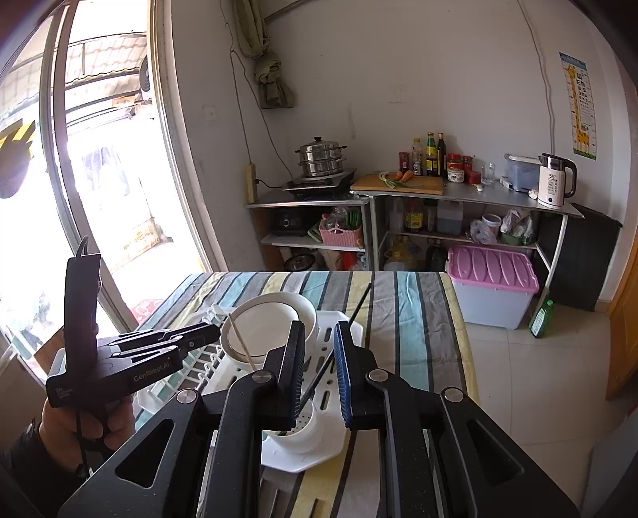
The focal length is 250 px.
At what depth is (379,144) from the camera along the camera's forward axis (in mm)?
1342

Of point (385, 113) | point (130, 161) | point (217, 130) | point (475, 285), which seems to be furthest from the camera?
point (130, 161)

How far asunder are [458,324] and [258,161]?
1.433 meters

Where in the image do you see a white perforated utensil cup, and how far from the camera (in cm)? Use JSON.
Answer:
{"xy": [303, 428], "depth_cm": 21.9}

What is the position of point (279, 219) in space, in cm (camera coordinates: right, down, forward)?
(-23.9, -29.9, 152.1)

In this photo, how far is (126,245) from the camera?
2784 millimetres

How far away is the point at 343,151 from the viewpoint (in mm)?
1463

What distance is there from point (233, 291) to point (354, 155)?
123.8 cm

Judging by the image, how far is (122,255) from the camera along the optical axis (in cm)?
272.6

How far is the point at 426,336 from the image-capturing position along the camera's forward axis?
0.379m

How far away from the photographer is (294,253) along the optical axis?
67.17 inches

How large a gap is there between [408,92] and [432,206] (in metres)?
0.707

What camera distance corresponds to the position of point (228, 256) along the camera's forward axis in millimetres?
1362

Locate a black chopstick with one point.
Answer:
[351,319]

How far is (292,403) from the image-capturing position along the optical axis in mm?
69

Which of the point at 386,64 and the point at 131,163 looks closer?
the point at 386,64

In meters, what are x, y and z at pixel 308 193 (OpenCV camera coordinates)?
(-0.044, -0.386, 1.251)

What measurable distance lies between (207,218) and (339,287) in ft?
3.215

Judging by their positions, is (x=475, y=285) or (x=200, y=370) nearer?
(x=200, y=370)
